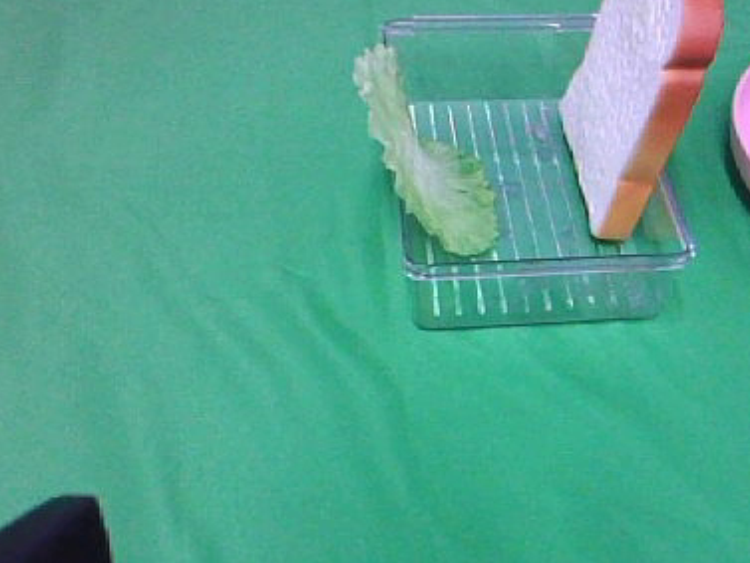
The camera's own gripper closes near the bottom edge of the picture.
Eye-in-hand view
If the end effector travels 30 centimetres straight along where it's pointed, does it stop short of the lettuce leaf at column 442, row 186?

Yes

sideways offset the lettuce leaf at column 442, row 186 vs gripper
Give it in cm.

For the lettuce leaf at column 442, row 186: 1.9 centimetres to the left.

